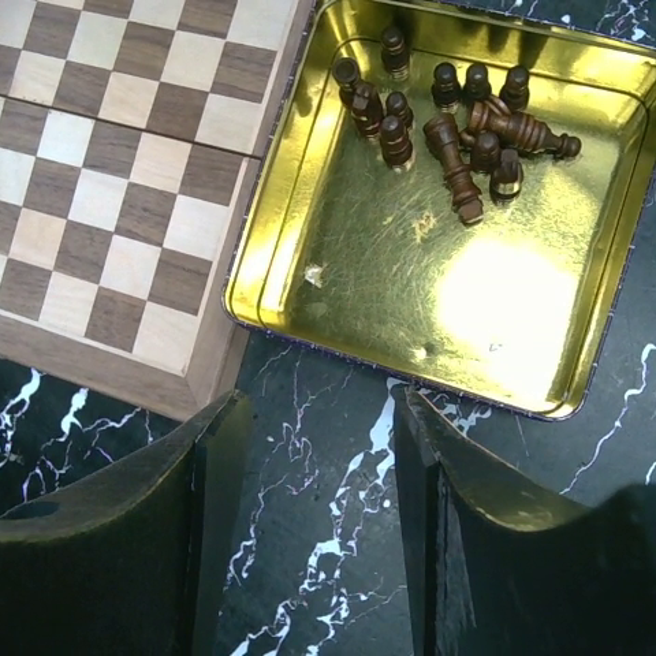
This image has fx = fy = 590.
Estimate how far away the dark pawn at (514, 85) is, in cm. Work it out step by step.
True size ≈ 2.2 cm
Edge pixels: (514, 66), (514, 111)
Apparent size = 111 - 66 = 45 px
Depth = focal length * true size / apparent size = 590 * 2.2 / 45 = 28.8 cm
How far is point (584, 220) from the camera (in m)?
0.298
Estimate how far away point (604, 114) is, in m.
0.299
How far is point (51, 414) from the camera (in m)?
0.355
